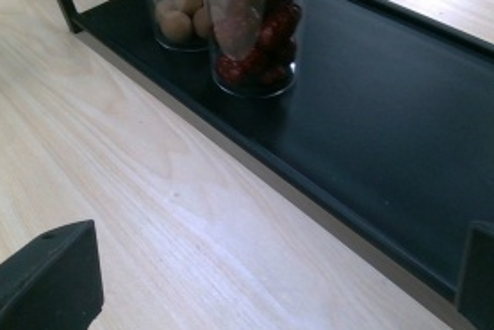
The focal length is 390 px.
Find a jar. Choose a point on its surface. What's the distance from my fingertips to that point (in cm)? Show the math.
Where the fingertips would meet: at (274, 232), depth ~ 11.2 cm
Jar: at (255, 22), depth ~ 23.3 cm
Forward = object depth - fingertip depth = 23.3 - 11.2 = 12.1 cm
Right of the fingertips ~ -0.1 cm
Down from the fingertips ~ -12.0 cm
Straight-line distance = sqrt(forward**2 + right**2 + down**2) = sqrt(12.1**2 + (-0.1)**2 + (-12.0)**2) = 17.0 cm
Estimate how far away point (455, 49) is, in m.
0.300
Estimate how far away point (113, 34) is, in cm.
32.0
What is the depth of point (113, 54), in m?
0.322
